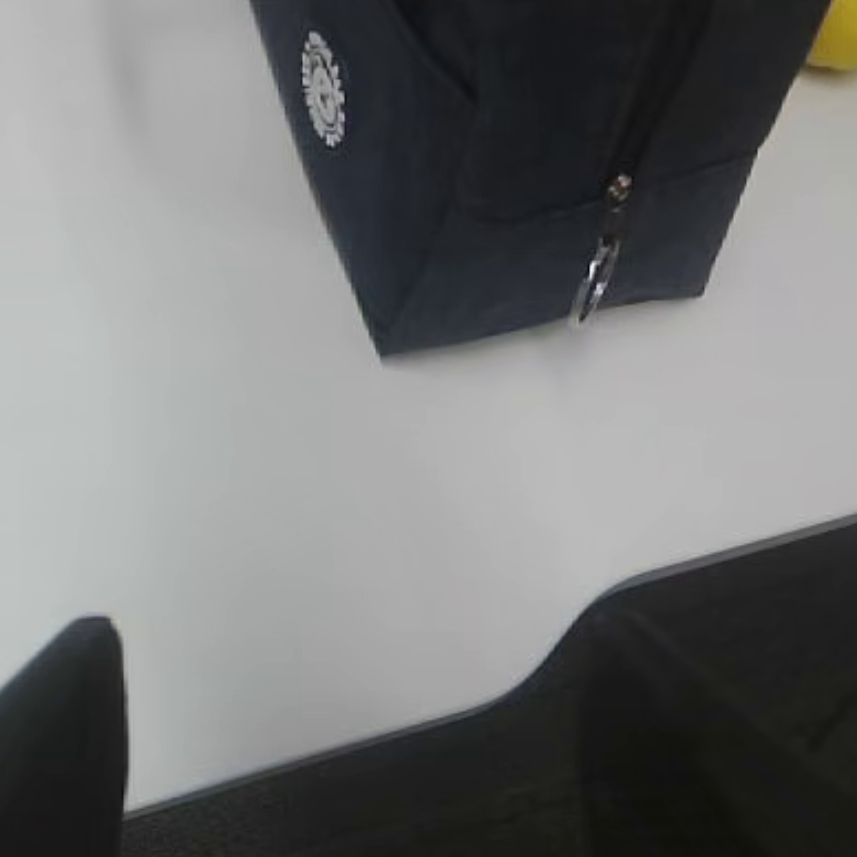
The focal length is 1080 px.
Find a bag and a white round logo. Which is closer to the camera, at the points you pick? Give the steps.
Bag: pixel (533, 98), depth ≈ 25.1 cm
White round logo: pixel (321, 78), depth ≈ 33.2 cm
Comparison: 25.1 < 33.2
Closer to the camera: bag
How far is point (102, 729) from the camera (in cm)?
10.9
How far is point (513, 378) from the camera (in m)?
0.37
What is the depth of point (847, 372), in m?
0.38
